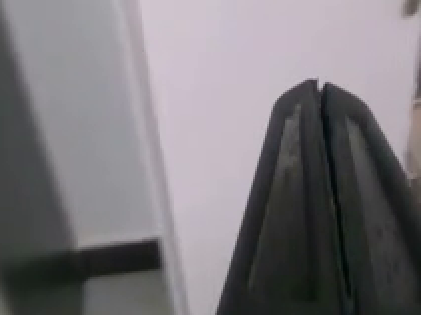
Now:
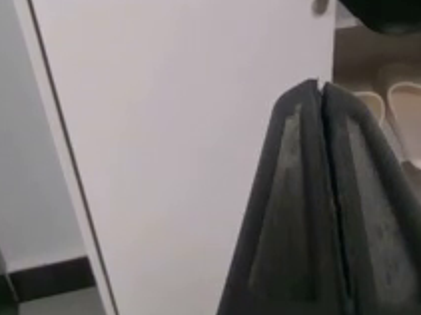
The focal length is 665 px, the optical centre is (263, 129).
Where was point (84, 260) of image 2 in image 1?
[154, 242]
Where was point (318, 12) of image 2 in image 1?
[407, 13]
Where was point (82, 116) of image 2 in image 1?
[168, 102]
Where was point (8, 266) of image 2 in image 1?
[79, 243]
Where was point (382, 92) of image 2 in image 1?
out of view
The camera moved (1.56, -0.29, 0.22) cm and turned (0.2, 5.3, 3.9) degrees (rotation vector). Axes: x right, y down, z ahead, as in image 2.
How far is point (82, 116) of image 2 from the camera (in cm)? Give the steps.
Same point in image 1: (168, 102)
Lens distortion: small
Corrected for the turn = (168, 102) rotated by (-0.2, -5.3, -3.9) degrees = (103, 113)
Shift in x = 103 − 82 = 21 px
Pixels from centre = 103 − 263 = -160 px
Depth = (focal length × move right − pixels from centre × move ahead) / shift = (665 × 1.56 − (-160) × 0.22) / 21 = (1037.4 − (-35.2)) / 21 = 1072.6 / 21 = 51.1 cm
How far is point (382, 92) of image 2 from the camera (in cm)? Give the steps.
Same point in image 1: out of view, so can't triangulate
Depth by eye ≈ 81.4 cm
